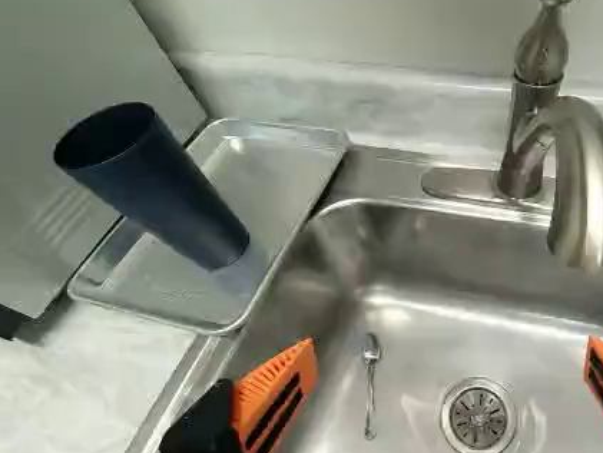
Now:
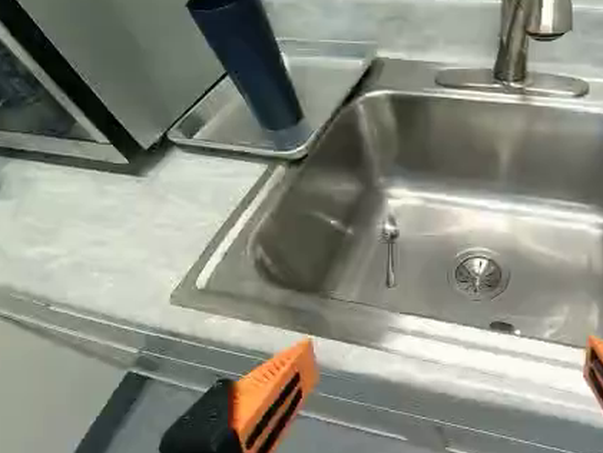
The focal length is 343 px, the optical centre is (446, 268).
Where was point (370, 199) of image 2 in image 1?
[344, 313]
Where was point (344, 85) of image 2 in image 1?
[306, 191]
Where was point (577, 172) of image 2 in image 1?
[602, 295]
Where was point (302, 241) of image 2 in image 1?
hidden
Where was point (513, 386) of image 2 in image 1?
out of view
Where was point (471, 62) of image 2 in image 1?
[469, 157]
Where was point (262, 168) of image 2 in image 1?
[189, 338]
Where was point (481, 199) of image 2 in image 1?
[482, 311]
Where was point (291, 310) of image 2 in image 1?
out of view
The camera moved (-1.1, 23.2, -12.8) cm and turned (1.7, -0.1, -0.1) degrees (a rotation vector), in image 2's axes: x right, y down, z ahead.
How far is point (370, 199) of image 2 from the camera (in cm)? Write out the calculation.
Same point in image 1: (344, 313)
Lens distortion: small
With the camera's turn undone = (344, 313) rotated by (-1.7, 0.1, 0.1) degrees = (344, 323)
Disparity in y = 323 - 199 = 124 px
Pixels from centre = 323 - 268 = 55 px
Depth = (focal length * move down - pixels from centre * move ahead) / disparity = (343 * 23.2 - 55 * (-12.8)) / 124 = (7957.6 - (-704)) / 124 = 8661.6 / 124 = 69.9 cm
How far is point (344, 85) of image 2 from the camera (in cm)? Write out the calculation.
Same point in image 1: (306, 191)
Lens distortion: small
With the camera's turn undone = (306, 191) rotated by (-1.7, 0.1, 0.1) degrees = (308, 201)
Disparity in y = 201 - 85 = 116 px
Pixels from centre = 201 - 268 = -67 px
Depth = (focal length * move down - pixels from centre * move ahead) / disparity = (343 * 23.2 - (-67) * (-12.8)) / 116 = (7957.6 - 857.6) / 116 = 7100 / 116 = 61.2 cm
